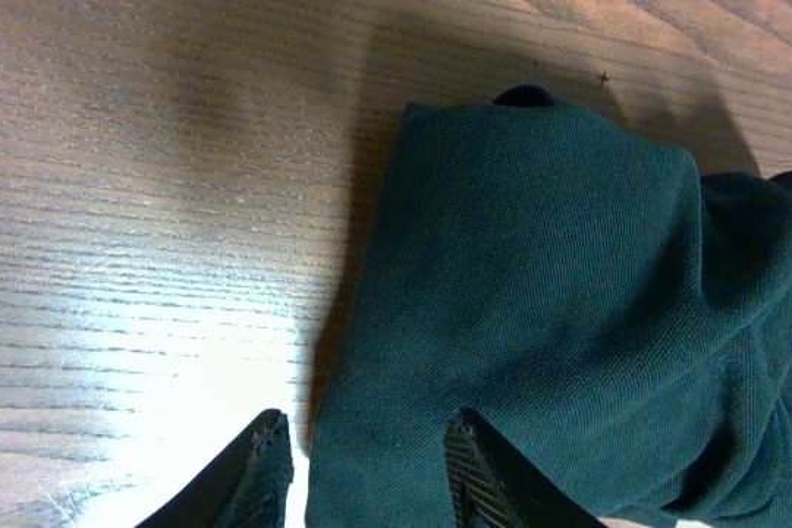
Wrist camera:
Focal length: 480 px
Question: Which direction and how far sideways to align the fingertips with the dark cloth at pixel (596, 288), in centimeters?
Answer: Right by 6.7 centimeters.

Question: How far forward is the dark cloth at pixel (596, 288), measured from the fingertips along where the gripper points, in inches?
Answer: 2.1 inches.

